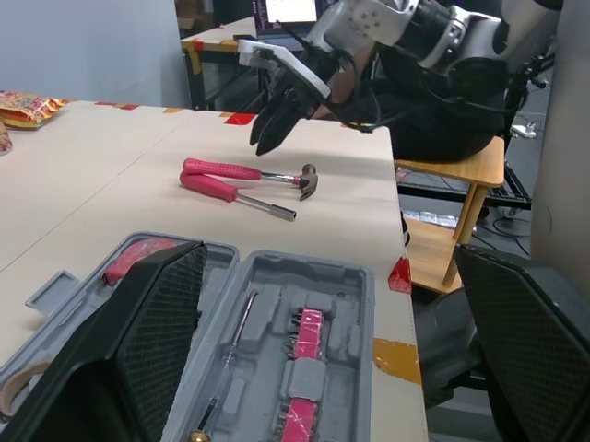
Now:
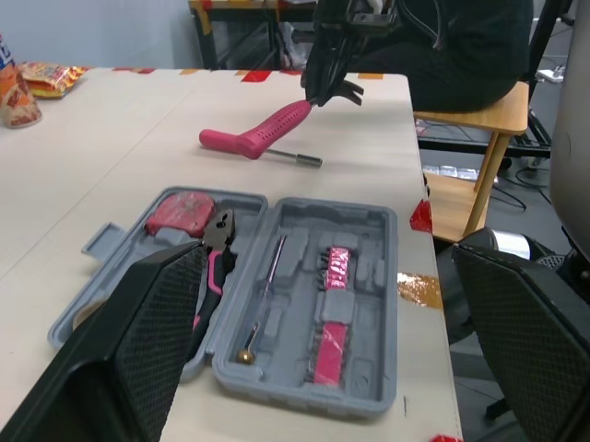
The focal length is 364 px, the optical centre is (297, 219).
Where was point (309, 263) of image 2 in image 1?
[279, 326]
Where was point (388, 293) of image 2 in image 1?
[362, 364]
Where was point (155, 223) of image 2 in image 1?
[115, 272]
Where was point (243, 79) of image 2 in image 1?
[227, 121]
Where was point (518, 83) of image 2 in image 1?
[495, 138]
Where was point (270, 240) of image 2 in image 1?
[239, 298]
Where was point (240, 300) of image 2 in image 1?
[199, 368]
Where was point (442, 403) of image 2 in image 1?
out of view
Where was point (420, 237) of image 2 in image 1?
[398, 298]
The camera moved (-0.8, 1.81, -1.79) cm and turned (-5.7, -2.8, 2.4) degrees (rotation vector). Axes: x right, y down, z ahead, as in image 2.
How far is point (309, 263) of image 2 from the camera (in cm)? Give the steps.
In image 1: (279, 326)
Lens distortion: small
Without the rotation = (279, 326) rotated by (5.7, 2.8, -2.4) degrees = (301, 288)
Shift in y = 288 - 263 = 25 px
Pixels from centre = 288 - 219 = 69 px
Depth = (focal length * move down - pixels from centre * move ahead) / shift = (364 * 1.81 - 69 * (-1.79)) / 25 = (658.84 - (-123.51)) / 25 = 782.35 / 25 = 31.3 cm
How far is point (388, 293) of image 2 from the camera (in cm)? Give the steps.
In image 1: (362, 364)
Lens distortion: small
Without the rotation = (362, 364) rotated by (5.7, 2.8, -2.4) degrees = (383, 322)
Shift in y = 322 - 293 = 29 px
Pixels from centre = 322 - 219 = 103 px
Depth = (focal length * move down - pixels from centre * move ahead) / shift = (364 * 1.81 - 103 * (-1.79)) / 29 = (658.84 - (-184.37)) / 29 = 843.21 / 29 = 29.1 cm
